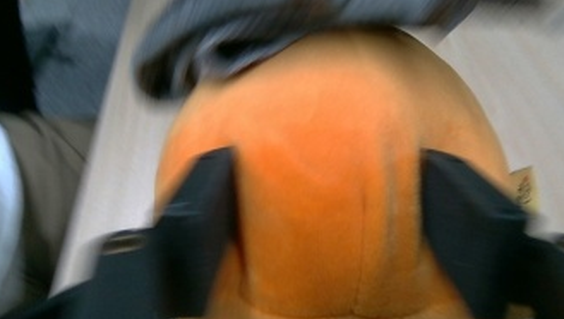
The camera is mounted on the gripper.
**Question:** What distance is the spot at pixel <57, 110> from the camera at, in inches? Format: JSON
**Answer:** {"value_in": 43.6}

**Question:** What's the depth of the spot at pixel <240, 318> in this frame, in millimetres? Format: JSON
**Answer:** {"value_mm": 89}

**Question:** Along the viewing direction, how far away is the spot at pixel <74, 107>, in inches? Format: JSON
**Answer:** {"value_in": 44.1}

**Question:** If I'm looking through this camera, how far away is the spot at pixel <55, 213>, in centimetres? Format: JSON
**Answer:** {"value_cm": 29.1}

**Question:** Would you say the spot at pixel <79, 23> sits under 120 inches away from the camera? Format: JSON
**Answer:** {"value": true}

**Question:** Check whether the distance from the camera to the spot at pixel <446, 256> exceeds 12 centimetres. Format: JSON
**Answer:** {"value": false}

